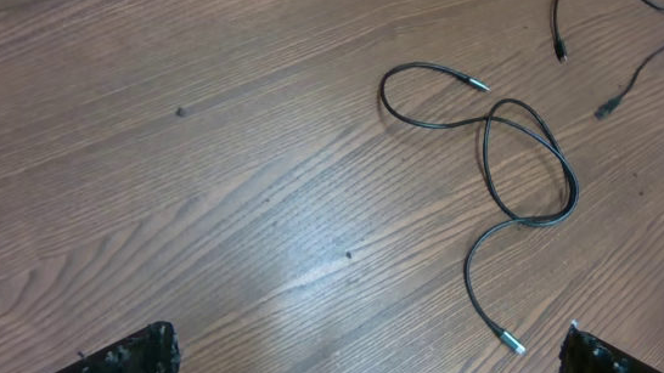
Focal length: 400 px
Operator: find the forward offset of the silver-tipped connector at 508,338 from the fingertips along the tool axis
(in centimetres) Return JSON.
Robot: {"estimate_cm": 25.3}
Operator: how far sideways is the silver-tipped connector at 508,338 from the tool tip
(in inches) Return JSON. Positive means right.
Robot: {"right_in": 5.7}
